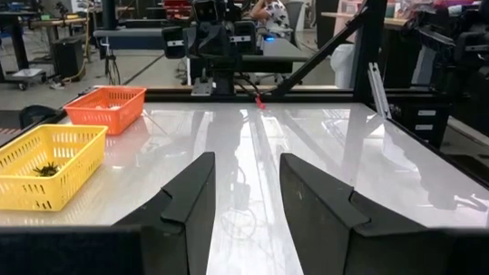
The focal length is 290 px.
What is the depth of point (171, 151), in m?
0.502
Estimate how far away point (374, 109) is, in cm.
70.8
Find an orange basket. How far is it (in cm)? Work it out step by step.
Position in the image: (93, 111)
Opposite edges: (66, 110), (141, 110)
Size in the image = 141 - 66 = 75 px
Physical size ≈ 15.0 cm
Distance from the camera = focal length · physical size / size in the image = 290 · 15.0 / 75 = 58.0 cm
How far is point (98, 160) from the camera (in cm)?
44.9
